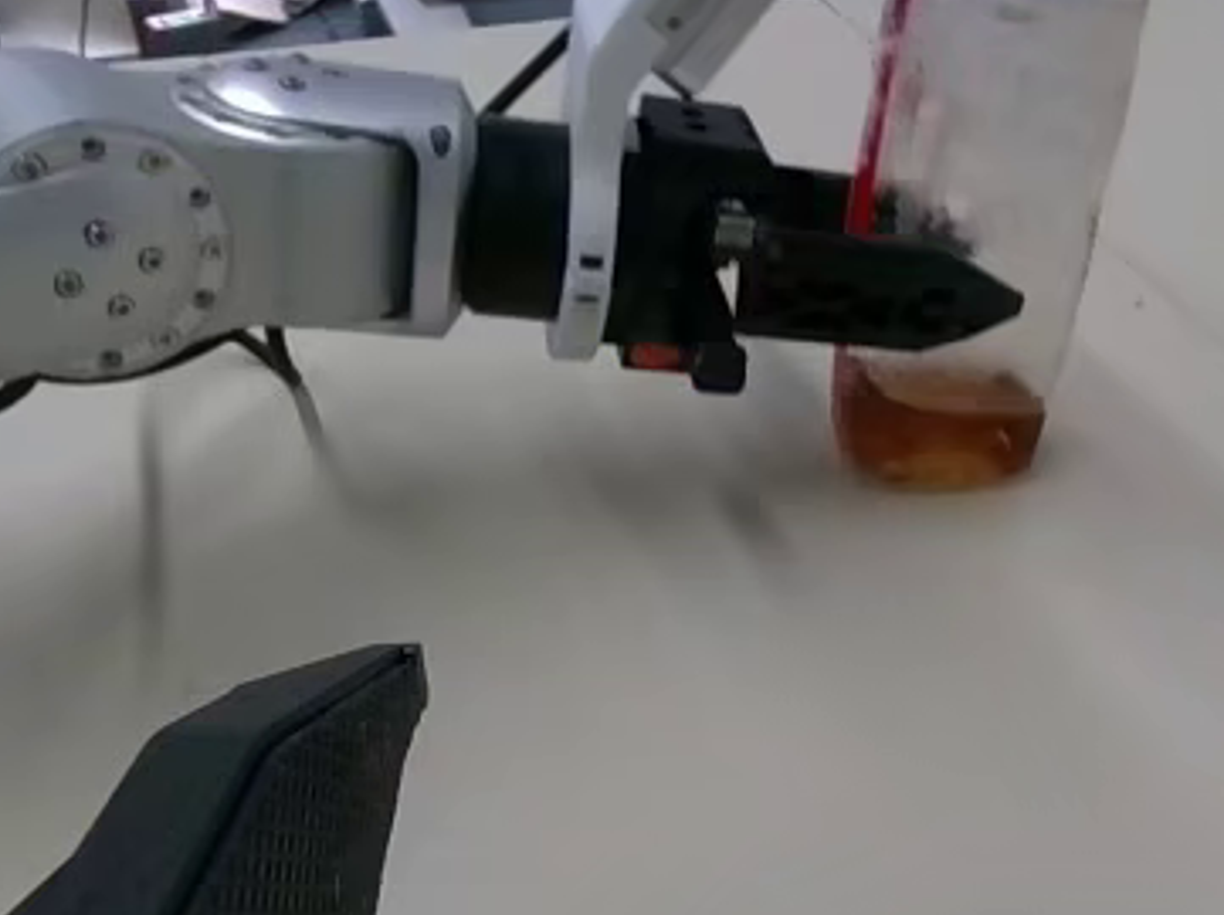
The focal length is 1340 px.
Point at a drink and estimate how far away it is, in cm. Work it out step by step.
Position in the image: (913, 425)
Edge pixels: (835, 415), (1037, 441)
Span in pixels = √((1037 − 835)² + (441 − 415)²) = 204 px
Physical span ≈ 5.7 cm
Depth = focal length × physical span / span in pixels = 1340 × 5.7 / 204 = 37.4 cm
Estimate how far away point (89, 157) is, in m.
0.273
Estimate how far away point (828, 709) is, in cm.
30.9
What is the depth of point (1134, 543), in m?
0.358
